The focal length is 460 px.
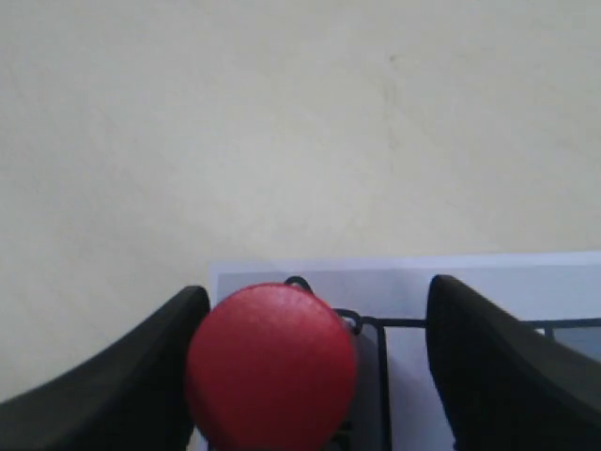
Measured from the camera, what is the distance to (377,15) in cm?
17.8

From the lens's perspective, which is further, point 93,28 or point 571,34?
point 93,28

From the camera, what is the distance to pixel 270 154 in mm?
167

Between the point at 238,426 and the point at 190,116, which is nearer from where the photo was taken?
the point at 238,426

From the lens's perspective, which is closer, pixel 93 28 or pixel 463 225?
pixel 463 225

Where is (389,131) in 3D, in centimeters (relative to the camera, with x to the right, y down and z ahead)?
(3.1, -2.7, 16.3)

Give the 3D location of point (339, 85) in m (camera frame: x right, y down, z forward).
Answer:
(0.015, -0.045, 0.171)

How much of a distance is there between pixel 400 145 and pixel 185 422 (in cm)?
10.9

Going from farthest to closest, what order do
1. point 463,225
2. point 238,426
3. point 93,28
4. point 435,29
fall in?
point 93,28, point 435,29, point 463,225, point 238,426

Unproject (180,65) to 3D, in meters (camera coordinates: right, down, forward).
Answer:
(-0.047, -0.056, 0.185)

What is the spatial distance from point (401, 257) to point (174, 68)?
0.377 feet

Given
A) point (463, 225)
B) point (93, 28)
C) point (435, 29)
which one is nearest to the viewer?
point (463, 225)

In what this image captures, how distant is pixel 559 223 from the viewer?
14.5cm

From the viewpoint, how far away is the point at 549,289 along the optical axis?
0.457ft

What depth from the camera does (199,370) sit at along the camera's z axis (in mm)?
94

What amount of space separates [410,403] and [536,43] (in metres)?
0.129

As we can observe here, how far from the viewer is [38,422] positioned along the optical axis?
5.9 centimetres

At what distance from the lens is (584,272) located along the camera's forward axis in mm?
139

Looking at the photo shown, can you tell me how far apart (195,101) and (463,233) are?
109 mm

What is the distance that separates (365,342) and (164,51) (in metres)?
0.136

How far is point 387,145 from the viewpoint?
0.161 m

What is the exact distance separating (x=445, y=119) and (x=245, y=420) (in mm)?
118

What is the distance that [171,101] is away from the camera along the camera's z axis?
0.180m
